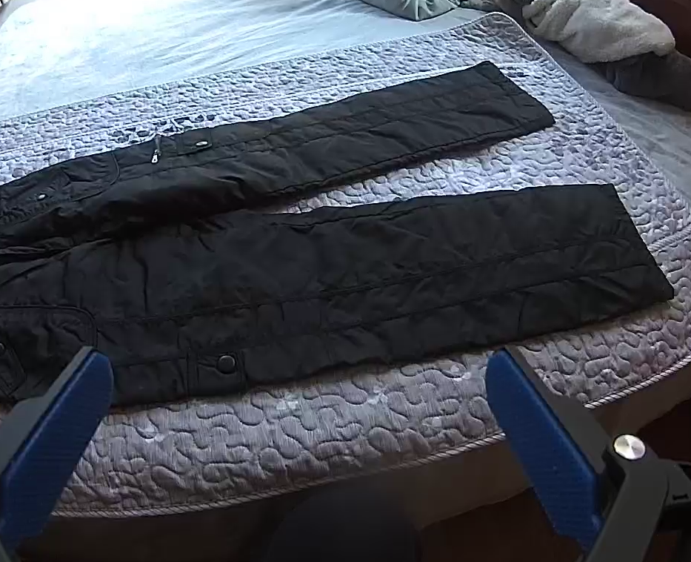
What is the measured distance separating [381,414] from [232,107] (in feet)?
1.881

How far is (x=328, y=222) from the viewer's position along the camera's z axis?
0.524 m

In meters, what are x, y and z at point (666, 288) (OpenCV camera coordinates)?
(0.394, 0.022, 0.457)

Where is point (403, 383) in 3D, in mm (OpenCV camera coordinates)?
(54, 95, 412)

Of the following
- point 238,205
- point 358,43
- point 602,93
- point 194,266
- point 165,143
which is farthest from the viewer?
point 358,43

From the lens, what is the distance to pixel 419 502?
1.336 feet

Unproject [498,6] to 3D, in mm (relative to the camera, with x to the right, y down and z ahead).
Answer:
(417, -691, 976)

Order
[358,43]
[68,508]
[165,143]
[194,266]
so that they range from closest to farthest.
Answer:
[68,508] < [194,266] < [165,143] < [358,43]

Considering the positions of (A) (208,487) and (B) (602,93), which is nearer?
(A) (208,487)

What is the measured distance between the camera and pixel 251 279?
477 mm

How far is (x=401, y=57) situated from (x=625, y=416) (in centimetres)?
74.0

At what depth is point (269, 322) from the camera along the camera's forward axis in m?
0.447

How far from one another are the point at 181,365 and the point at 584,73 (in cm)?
94.7

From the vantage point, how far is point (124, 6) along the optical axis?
1.132 metres

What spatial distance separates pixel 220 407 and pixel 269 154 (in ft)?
1.157

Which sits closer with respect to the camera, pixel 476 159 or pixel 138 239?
pixel 138 239

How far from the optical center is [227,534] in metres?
0.373

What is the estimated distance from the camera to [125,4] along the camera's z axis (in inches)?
45.18

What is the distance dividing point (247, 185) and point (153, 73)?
0.520m

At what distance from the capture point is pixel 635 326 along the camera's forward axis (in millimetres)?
443

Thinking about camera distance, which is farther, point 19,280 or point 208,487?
point 19,280

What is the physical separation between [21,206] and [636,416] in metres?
0.853

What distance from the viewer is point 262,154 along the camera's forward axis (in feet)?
1.947
